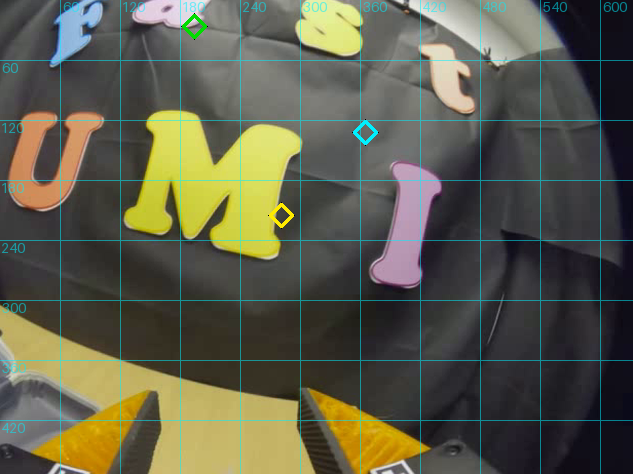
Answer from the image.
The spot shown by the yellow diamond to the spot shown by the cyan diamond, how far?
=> 12.3 inches
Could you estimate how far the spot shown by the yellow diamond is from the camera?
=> 27.3 inches
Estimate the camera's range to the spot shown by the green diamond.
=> 25.3 inches
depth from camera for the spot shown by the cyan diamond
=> 29.1 inches
